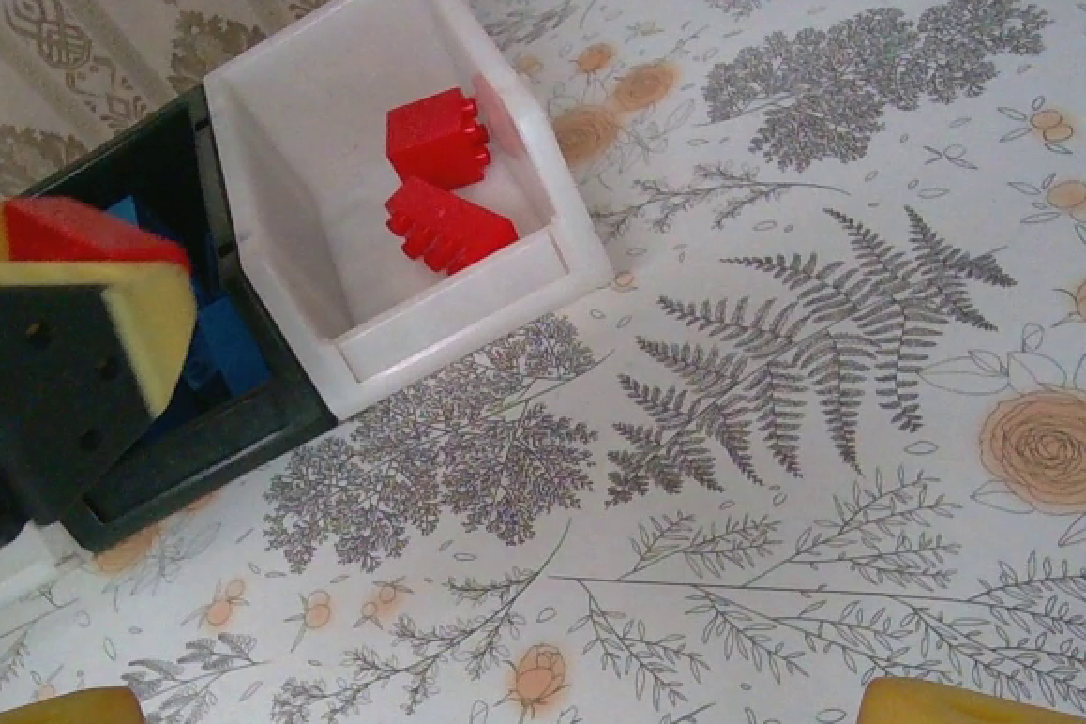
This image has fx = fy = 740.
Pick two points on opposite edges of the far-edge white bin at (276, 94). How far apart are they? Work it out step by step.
Physical size ~ 12.1 cm
Opposite edges: (240, 261), (540, 105)
Apparent size = sqrt((540 - 240)**2 + (261 - 105)**2) = 338 px
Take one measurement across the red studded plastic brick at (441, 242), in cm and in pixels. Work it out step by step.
Physical size ~ 3.3 cm
Opposite edges: (431, 266), (461, 200)
Apparent size = sqrt((461 - 431)**2 + (266 - 200)**2) = 72 px
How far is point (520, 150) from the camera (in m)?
0.28
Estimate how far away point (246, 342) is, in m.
0.30
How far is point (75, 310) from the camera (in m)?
0.15
